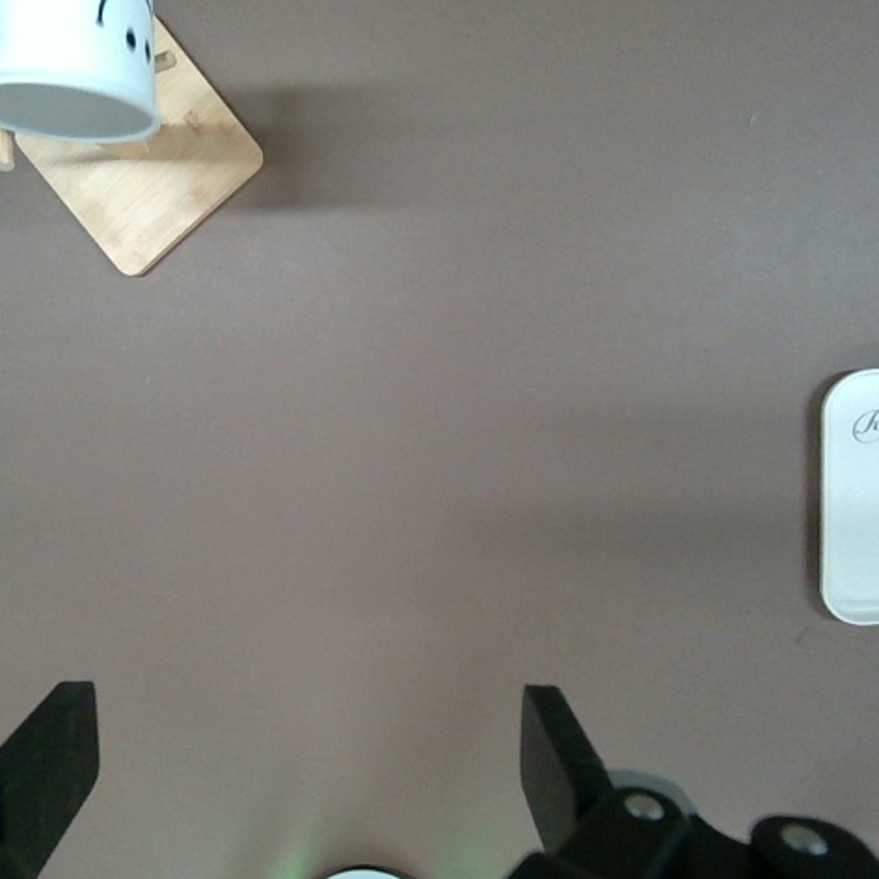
How big is the gap between the gripper tips and the cup? Use centimeters. A rough figure will do. Digits only.
Answer: 32
